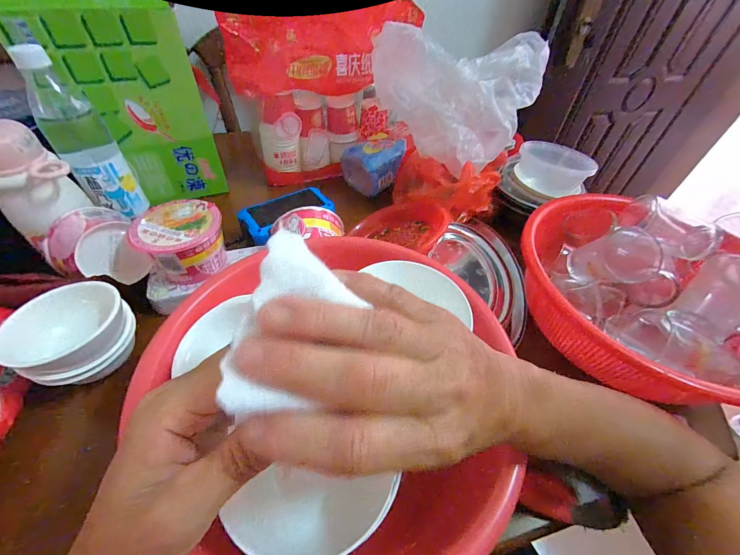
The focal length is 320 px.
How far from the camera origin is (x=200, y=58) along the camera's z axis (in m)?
0.740

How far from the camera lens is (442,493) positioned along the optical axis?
0.751ft

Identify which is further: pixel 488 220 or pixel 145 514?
pixel 488 220

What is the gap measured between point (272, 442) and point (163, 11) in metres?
0.549

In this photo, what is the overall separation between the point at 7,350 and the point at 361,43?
0.577 meters

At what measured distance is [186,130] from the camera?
0.507 metres

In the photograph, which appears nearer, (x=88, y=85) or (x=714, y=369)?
(x=714, y=369)

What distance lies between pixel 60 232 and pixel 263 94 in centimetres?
33.5

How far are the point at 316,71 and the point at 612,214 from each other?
18.86 inches

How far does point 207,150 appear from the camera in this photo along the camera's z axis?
539 mm

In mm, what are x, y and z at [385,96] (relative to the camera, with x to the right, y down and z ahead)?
(23, -276, 487)

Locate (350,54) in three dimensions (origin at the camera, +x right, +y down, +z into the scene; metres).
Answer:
(-0.030, -0.354, 0.507)

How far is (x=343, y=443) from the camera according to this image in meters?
0.109

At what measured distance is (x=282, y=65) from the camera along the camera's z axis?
490 millimetres

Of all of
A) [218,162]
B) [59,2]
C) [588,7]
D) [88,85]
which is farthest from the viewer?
[588,7]

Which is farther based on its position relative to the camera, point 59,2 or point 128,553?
point 59,2

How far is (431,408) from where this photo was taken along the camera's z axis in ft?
0.416

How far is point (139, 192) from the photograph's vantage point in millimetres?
477

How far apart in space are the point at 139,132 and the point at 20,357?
13.85 inches

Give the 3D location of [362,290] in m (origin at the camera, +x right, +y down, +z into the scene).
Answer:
(-0.003, 0.006, 0.150)

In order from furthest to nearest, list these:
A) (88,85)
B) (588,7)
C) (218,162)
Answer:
(588,7)
(218,162)
(88,85)

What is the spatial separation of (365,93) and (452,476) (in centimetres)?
61.2

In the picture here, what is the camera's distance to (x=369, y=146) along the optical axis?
0.564m
